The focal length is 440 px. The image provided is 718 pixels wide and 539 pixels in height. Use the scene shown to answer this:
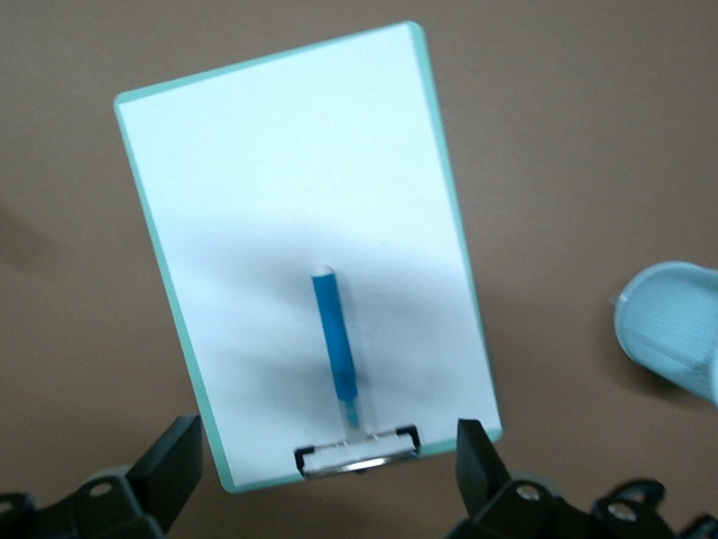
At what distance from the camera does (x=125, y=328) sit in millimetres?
327

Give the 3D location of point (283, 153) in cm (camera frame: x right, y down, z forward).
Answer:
(-5.5, -8.4, 30.7)

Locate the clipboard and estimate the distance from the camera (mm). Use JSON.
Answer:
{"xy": [303, 168], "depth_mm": 308}

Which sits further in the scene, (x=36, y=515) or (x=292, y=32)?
(x=292, y=32)

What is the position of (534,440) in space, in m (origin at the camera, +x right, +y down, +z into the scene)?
(0.132, 0.129, 0.330)

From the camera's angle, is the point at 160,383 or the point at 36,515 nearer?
the point at 36,515

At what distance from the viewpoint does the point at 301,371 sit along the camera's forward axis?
327 millimetres

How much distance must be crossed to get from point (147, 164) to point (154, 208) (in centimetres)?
3.1

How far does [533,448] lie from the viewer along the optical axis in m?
0.331

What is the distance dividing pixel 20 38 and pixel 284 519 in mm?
404

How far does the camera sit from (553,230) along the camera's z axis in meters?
0.311

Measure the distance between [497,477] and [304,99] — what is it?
0.268m

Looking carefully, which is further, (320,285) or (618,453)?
(618,453)

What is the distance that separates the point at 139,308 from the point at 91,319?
0.129 ft

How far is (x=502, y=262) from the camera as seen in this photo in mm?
314

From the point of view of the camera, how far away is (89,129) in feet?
1.015

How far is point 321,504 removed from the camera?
1.119ft

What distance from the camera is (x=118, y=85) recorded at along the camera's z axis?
1.001 ft
